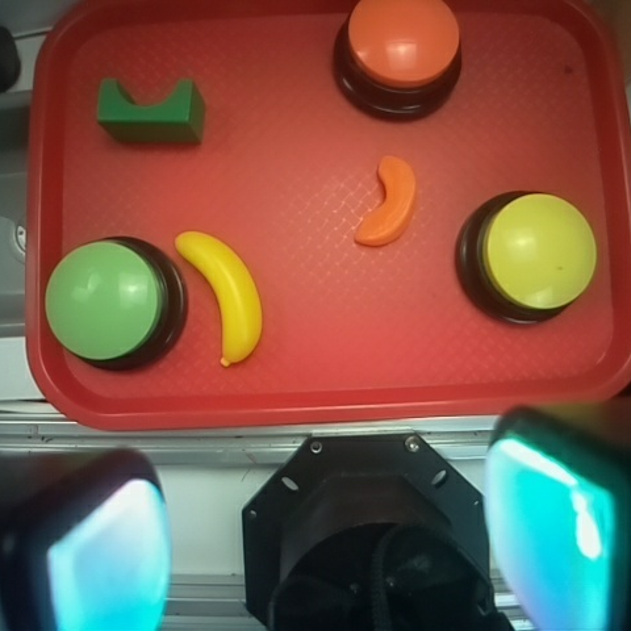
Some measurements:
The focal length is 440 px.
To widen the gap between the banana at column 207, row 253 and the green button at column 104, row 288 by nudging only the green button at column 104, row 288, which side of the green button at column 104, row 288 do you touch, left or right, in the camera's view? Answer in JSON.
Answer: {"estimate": "right"}
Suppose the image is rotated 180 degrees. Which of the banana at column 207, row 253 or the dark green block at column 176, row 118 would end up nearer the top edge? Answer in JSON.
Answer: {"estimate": "the banana"}
